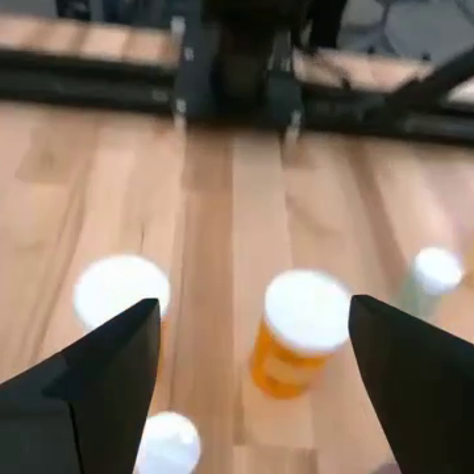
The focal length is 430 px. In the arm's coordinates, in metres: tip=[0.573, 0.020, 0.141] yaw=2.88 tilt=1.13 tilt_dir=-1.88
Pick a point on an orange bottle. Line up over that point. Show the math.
Orange bottle: at (299, 335)
Going straight down, the gripper lands: below the picture
Offset right in the picture ≈ 0.036 m
Offset up in the picture ≈ 0.044 m
Picture right, in the arm's axes = (cos(yaw), sin(yaw)) = (cos(2.88), sin(2.88)) = (-0.966, 0.259)
Picture up, in the arm's axes = (-sin(yaw), cos(yaw)) = (-0.259, -0.966)
Move = offset right × picture right + offset up × picture up = 0.036 × (-0.966, 0.259) + 0.044 × (-0.259, -0.966) = (-0.046, -0.033) m
Target = tip + move = (0.573, 0.020) + (-0.046, -0.033) = (0.527, -0.013) m
Distance to move = √((-0.046)² + (-0.033)²) = 0.057 m
Already lined up (within 0.02 m)? 0.057 ≥ 0.02, so no
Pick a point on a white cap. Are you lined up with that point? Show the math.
White cap: at (121, 290)
Going straight down, the gripper lands: below the picture
Offset right in the picture ≈ -0.046 m
Offset up in the picture ≈ 0.061 m
Picture right, in the arm's axes = (cos(yaw), sin(yaw)) = (cos(2.88), sin(2.88)) = (-0.966, 0.259)
Picture up, in the arm's axes = (-sin(yaw), cos(yaw)) = (-0.259, -0.966)
Move = offset right × picture right + offset up × picture up = -0.046 × (-0.966, 0.259) + 0.061 × (-0.259, -0.966) = (0.029, -0.071) m
Target = tip + move = (0.573, 0.020) + (0.029, -0.071) = (0.602, -0.051) m
Distance to move = √(0.029² + (-0.071)²) = 0.077 m
Lined up (within 0.02 m)? 0.077 ≥ 0.02, so no
